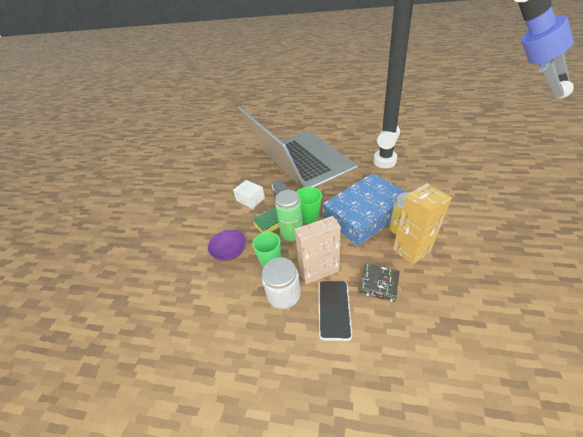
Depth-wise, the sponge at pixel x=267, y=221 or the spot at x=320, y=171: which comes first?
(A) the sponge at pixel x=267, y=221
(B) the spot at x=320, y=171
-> A
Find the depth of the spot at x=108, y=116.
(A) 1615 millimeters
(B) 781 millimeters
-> A
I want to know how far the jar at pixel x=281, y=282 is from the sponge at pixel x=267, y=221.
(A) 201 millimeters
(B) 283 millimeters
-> B
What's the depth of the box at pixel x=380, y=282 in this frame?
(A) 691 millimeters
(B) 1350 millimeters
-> A
